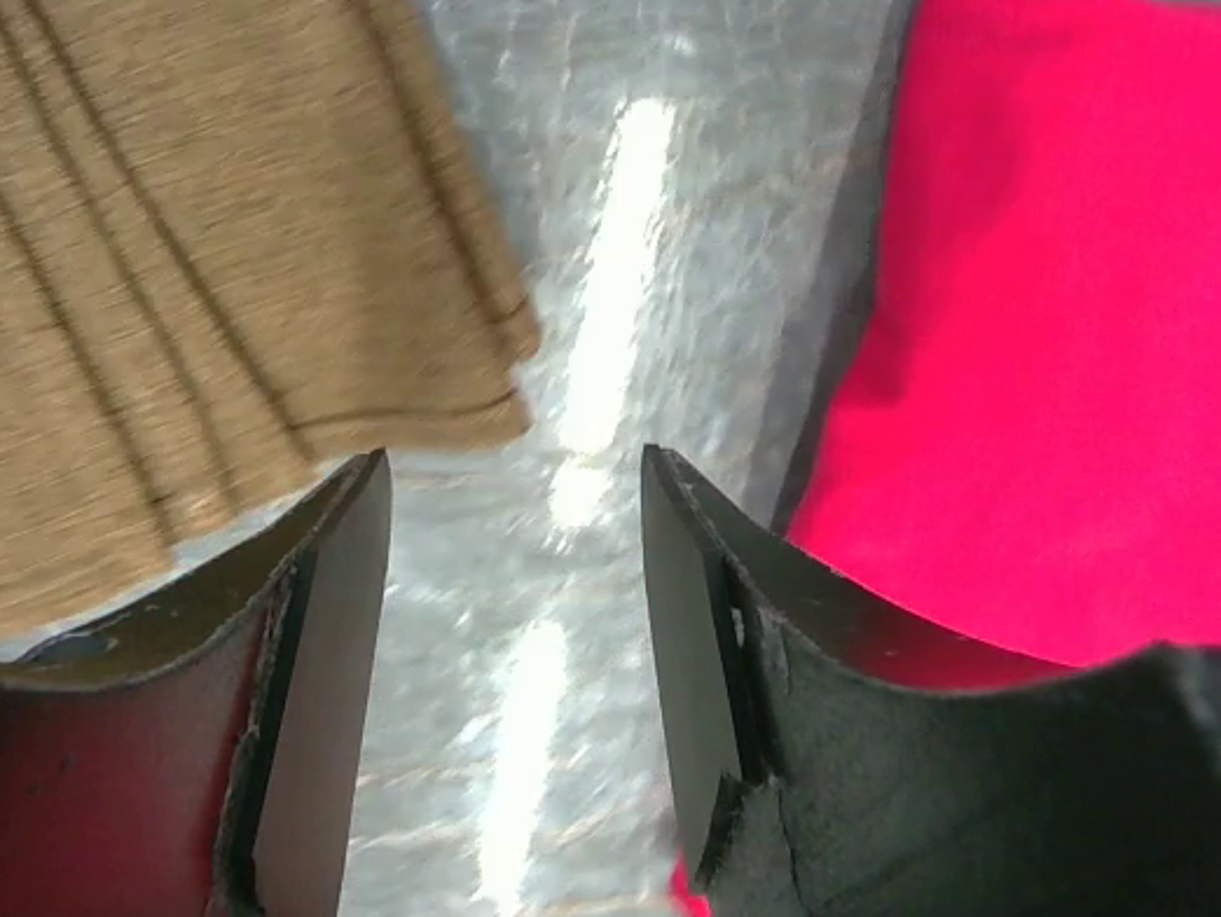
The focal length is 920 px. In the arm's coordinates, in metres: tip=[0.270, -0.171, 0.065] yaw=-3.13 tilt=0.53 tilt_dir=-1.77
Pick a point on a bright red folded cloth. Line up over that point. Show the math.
Bright red folded cloth: at (1072, 335)
Going straight down, the gripper lands at: (492, 392)
Error right in the picture ≈ 0.113 m
Error up in the picture ≈ 0.012 m
Picture right, in the arm's axes = (cos(yaw), sin(yaw)) = (cos(-3.13), sin(-3.13)) = (-1.000, -0.012)
Picture up, in the arm's axes = (-sin(yaw), cos(yaw)) = (0.012, -1.000)
Move = error right * picture right + error up * picture up = 0.113 * (-1.000, -0.012) + 0.012 * (0.012, -1.000) = (-0.113, -0.013) m
New position = tip + move = (0.270, -0.171) + (-0.113, -0.013) = (0.157, -0.184) m
Distance to move = sqrt((-0.113)^2 + (-0.013)^2) = 0.114 m
Lined up already (within 0.02 m)? 0.114 >= 0.02, so no
